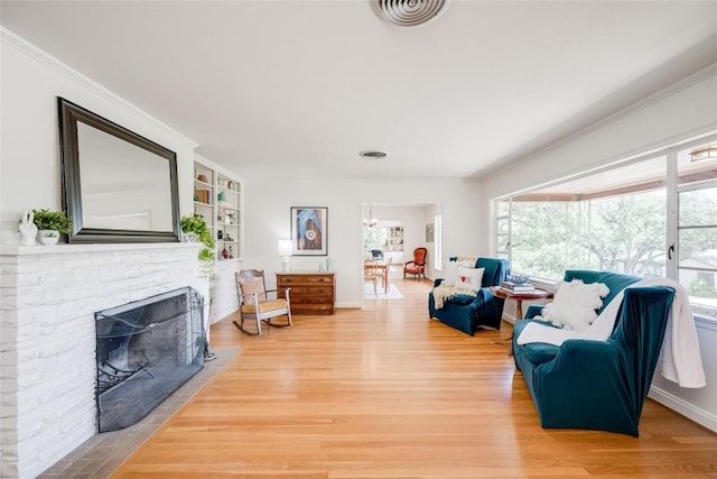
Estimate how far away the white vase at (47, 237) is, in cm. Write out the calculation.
Endpoints: (37, 237), (60, 237)
True size ~ 13.0 cm
Size in pixels = 60 - 37 = 23 px
Focal length ~ 290 px
Distance from the camera = focal length * true size / size in pixels = 290 * 13.0 / 23 = 163.9 cm
